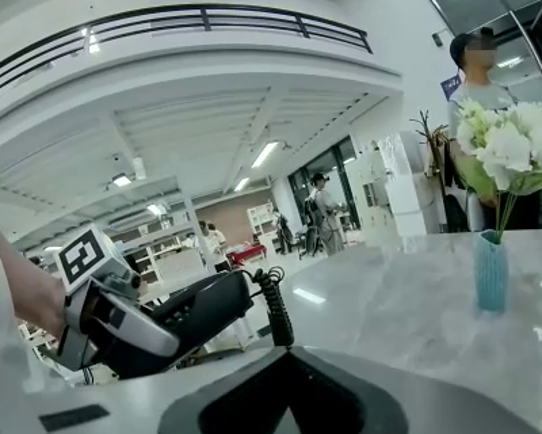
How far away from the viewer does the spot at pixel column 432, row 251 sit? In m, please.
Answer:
0.49 meters
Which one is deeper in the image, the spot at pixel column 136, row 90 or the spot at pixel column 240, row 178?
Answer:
the spot at pixel column 240, row 178
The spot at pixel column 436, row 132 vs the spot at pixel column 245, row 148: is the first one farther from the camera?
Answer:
no
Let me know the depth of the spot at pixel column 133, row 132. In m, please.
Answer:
2.26 meters
